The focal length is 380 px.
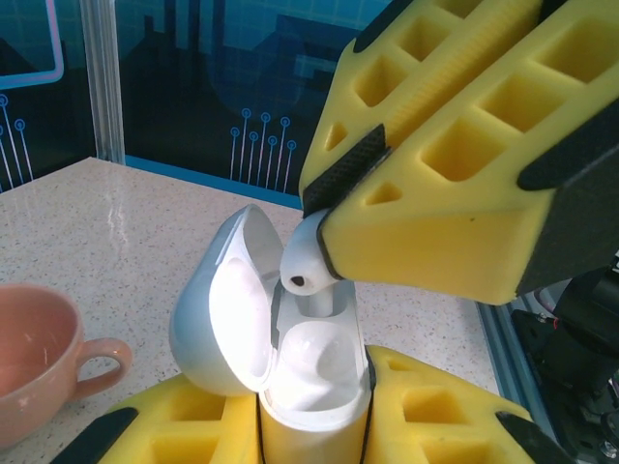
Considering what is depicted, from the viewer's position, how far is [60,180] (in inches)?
24.26

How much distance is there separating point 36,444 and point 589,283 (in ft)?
1.566

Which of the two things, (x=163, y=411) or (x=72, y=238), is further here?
(x=72, y=238)

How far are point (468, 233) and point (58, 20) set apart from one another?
74.9 cm

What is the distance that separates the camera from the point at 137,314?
397mm

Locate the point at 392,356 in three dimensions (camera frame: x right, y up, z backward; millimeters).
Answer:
(17, -26, -78)

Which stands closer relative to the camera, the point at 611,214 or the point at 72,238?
the point at 611,214

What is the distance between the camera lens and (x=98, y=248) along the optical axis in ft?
1.574

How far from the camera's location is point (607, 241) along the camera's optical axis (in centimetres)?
7.1

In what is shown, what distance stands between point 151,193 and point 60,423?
40.6cm

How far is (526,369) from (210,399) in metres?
0.457

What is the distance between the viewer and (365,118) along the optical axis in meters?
0.075

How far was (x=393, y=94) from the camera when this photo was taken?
7.3cm

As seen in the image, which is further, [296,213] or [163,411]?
[296,213]

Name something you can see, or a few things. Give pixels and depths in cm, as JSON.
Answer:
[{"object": "charging case", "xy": [310, 372], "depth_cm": 7.2}]

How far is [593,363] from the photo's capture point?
1.227 ft

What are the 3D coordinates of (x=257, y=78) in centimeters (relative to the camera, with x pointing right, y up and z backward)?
(-8.9, 26.4, -64.9)

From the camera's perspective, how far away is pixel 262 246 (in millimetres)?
92
